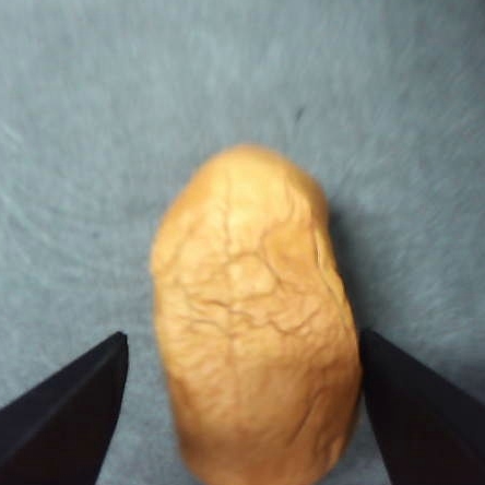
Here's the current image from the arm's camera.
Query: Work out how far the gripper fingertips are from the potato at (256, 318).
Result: 1.8 cm
